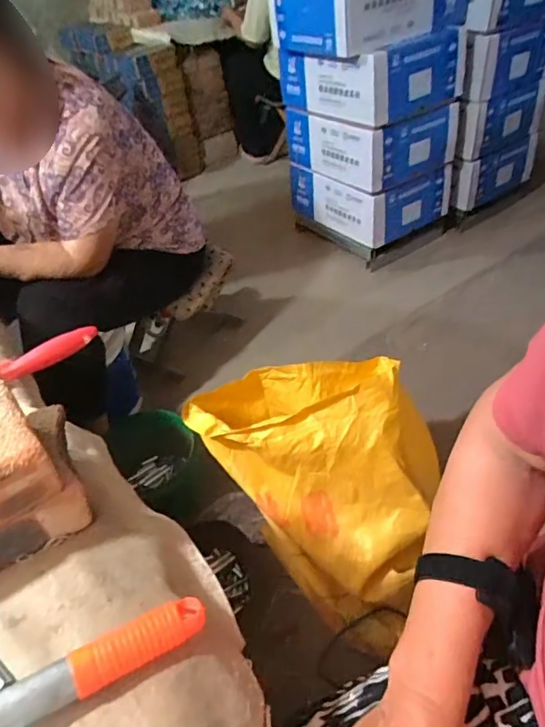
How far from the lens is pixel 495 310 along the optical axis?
5.102ft

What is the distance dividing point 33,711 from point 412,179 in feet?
5.101

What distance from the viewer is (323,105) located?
155.2cm

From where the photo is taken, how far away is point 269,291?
5.647 ft

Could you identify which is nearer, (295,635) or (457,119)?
(295,635)

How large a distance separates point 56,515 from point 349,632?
1.783 feet

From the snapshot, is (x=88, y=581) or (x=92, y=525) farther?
(x=92, y=525)

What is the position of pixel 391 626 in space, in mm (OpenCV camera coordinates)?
(184, 405, 772)

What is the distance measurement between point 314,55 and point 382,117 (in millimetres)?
296

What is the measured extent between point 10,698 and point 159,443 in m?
0.832

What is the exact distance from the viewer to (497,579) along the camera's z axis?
1.345 ft

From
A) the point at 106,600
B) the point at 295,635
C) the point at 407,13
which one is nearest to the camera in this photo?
the point at 106,600

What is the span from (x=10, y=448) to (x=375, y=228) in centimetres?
142.1

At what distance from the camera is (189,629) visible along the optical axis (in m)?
0.334

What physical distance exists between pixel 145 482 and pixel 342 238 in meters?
1.097

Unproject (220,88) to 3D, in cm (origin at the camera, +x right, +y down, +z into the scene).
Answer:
(-26.6, -140.9, 257.0)

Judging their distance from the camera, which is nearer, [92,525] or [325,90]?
[92,525]

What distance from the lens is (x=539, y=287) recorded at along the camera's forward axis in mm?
1554

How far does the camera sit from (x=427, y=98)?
139.4 centimetres

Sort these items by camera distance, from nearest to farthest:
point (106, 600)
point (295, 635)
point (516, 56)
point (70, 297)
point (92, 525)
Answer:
point (106, 600), point (92, 525), point (295, 635), point (70, 297), point (516, 56)

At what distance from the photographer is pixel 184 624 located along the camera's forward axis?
33.3cm

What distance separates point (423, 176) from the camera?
154.9 cm

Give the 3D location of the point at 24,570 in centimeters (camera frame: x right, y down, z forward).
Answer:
(-19.3, 16.1, 38.9)
